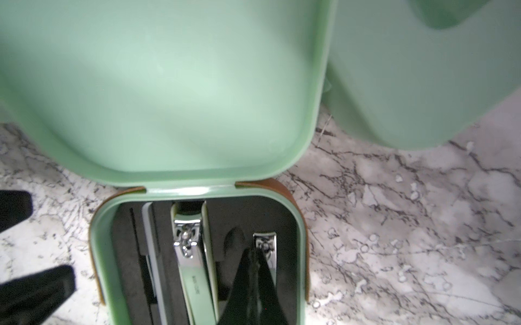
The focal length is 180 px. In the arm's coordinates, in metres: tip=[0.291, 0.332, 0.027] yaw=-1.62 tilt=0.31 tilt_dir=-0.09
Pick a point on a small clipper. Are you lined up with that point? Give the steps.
Small clipper: at (266, 247)
Spot straight below the gripper: (255, 242)
Offset right in the picture ≈ 0.006 m
Offset up in the picture ≈ 0.006 m (measured in the arm's xy plane; from this camera angle, the point appears below the landing spot)
Picture right, in the arm's axes = (cos(yaw), sin(yaw)) = (cos(-1.62), sin(-1.62)) = (-0.049, -0.999)
Picture up, in the arm's axes = (-sin(yaw), cos(yaw)) = (0.999, -0.049)
Move = offset right * picture right + offset up * picture up = 0.006 * (-0.049, -0.999) + 0.006 * (0.999, -0.049) = (0.006, -0.006) m
Goal = tip + move = (0.291, 0.332) + (0.006, -0.006) = (0.297, 0.326) m
Length of the move = sqrt(0.006^2 + (-0.006)^2) = 0.008 m
Lined up (within 0.02 m)? 0.008 < 0.02, so yes
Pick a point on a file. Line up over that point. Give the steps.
File: at (152, 253)
Spot straight below the gripper: (255, 242)
Offset right in the picture ≈ -0.054 m
Offset up in the picture ≈ 0.003 m
Picture right, in the arm's axes = (cos(yaw), sin(yaw)) = (cos(-1.62), sin(-1.62)) = (-0.049, -0.999)
Picture up, in the arm's axes = (-sin(yaw), cos(yaw)) = (0.999, -0.049)
Move = offset right * picture right + offset up * picture up = -0.054 * (-0.049, -0.999) + 0.003 * (0.999, -0.049) = (0.006, 0.054) m
Goal = tip + move = (0.291, 0.332) + (0.006, 0.054) = (0.297, 0.386) m
Length of the move = sqrt(0.006^2 + 0.054^2) = 0.054 m
Lined up to begin with (within 0.02 m)? 0.054 >= 0.02, so no
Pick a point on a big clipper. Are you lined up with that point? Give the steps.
Big clipper: at (194, 270)
Spot straight below the gripper: (255, 242)
Offset right in the picture ≈ -0.032 m
Offset up in the picture ≈ -0.005 m
Picture right, in the arm's axes = (cos(yaw), sin(yaw)) = (cos(-1.62), sin(-1.62)) = (-0.049, -0.999)
Picture up, in the arm's axes = (-sin(yaw), cos(yaw)) = (0.999, -0.049)
Move = offset right * picture right + offset up * picture up = -0.032 * (-0.049, -0.999) + (-0.005) * (0.999, -0.049) = (-0.003, 0.032) m
Goal = tip + move = (0.291, 0.332) + (-0.003, 0.032) = (0.288, 0.364) m
Length of the move = sqrt((-0.003)^2 + 0.032^2) = 0.032 m
Lined up (within 0.02 m)? 0.032 >= 0.02, so no
